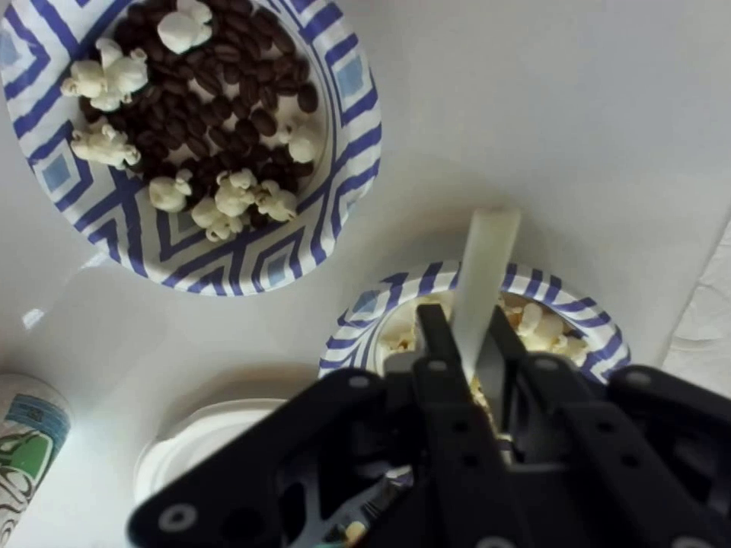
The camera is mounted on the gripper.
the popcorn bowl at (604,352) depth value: 25.7cm.
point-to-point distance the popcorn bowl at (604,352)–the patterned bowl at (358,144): 14.7cm.
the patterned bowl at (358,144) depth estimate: 21.9cm.
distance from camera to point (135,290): 31.2cm.
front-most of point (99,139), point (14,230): Point (99,139).
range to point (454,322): 16.1cm.
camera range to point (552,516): 8.6cm.
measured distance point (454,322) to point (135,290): 21.6cm.
